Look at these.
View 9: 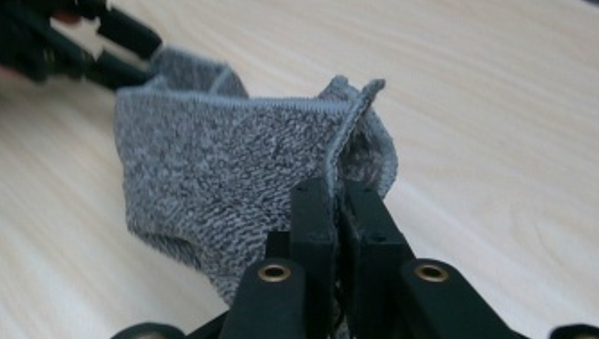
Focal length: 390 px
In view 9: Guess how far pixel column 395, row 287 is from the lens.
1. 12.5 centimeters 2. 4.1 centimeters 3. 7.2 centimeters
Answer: 3
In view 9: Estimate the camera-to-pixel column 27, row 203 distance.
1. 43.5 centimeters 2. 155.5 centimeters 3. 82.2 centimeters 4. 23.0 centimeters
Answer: 4
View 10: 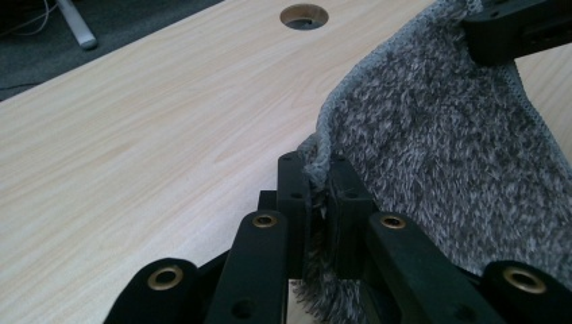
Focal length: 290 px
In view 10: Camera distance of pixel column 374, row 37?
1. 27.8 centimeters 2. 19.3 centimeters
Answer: 1
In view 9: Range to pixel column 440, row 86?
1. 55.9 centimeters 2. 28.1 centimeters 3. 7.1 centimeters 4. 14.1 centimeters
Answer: 2
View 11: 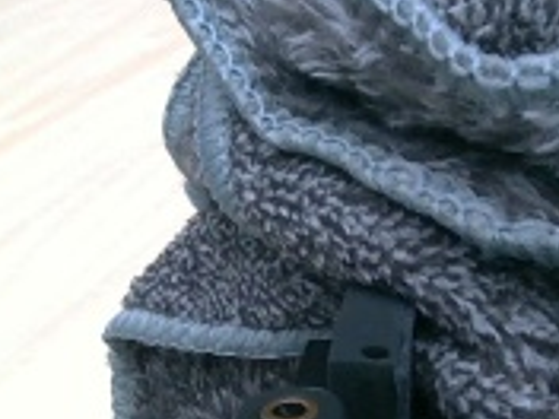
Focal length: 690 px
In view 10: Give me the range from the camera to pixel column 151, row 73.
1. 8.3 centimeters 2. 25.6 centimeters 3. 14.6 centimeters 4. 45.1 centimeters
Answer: 2
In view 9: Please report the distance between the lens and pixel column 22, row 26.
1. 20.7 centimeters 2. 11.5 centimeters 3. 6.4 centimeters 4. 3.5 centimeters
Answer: 1
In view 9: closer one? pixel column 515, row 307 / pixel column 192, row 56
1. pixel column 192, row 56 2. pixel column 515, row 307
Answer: 2
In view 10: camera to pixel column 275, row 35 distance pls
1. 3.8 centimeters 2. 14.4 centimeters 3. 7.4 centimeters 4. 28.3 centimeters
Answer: 4
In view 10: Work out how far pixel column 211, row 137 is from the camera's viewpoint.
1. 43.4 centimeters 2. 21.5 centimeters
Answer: 2
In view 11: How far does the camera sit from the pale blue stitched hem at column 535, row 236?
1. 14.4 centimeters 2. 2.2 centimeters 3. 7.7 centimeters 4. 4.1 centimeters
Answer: 3
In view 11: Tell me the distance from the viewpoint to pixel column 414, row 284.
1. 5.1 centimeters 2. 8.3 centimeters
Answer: 2
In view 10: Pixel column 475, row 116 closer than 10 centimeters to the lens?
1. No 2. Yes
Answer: 1
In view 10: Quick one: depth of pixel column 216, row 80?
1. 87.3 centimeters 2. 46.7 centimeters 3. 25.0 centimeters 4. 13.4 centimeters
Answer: 3
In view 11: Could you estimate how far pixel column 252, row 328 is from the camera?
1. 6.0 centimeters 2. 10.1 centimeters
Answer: 2
